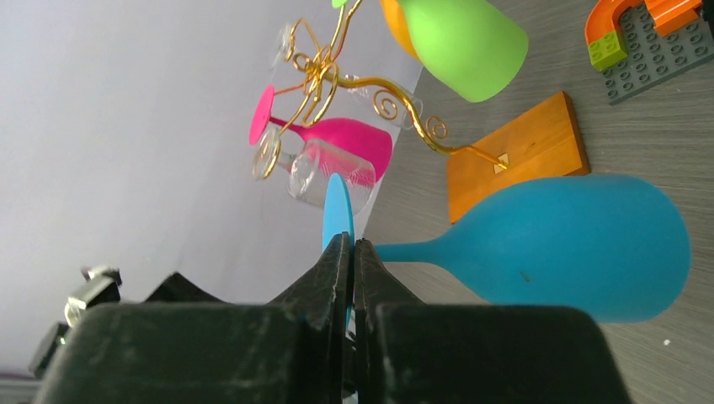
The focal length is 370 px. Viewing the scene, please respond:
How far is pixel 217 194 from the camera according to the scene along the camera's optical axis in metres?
0.756

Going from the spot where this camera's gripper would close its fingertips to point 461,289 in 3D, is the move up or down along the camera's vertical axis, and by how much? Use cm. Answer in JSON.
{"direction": "down", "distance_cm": 11.3}

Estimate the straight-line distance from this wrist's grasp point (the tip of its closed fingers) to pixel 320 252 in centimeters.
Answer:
74.3

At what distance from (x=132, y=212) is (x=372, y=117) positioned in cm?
54.9

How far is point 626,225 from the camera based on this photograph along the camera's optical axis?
161 mm

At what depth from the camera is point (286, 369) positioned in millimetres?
34

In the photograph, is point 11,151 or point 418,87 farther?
point 418,87

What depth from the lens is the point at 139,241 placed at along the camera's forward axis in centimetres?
70.9

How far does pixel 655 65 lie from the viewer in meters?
0.394

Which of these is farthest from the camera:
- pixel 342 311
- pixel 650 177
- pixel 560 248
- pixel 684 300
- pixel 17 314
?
pixel 17 314

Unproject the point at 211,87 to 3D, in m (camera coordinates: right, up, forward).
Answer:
(-0.291, 0.228, 0.717)

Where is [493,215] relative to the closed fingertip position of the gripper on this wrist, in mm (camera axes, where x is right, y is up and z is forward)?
(69, 11, 28)

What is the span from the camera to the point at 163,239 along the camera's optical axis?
727mm

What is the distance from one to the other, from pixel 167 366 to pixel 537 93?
59.7 cm

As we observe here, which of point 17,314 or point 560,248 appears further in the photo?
point 17,314

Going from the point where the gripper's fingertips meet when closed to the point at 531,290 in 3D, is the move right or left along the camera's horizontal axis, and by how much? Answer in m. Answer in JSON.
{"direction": "right", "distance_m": 0.081}

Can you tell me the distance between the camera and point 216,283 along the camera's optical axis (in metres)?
0.787

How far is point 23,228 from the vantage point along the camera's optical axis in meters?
0.630

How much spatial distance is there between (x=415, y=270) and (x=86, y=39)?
2.287 feet

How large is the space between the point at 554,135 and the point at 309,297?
0.469 m

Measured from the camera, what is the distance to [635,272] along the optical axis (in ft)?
0.514

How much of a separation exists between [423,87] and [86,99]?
65.3 cm

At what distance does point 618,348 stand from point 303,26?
759 mm

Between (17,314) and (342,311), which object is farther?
(17,314)

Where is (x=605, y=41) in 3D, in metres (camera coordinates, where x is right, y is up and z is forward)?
(0.293, 0.192, 0.428)

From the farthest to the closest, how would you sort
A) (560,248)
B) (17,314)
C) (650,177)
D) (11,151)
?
1. (17,314)
2. (11,151)
3. (650,177)
4. (560,248)

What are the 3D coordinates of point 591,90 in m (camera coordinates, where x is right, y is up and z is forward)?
(0.296, 0.143, 0.459)
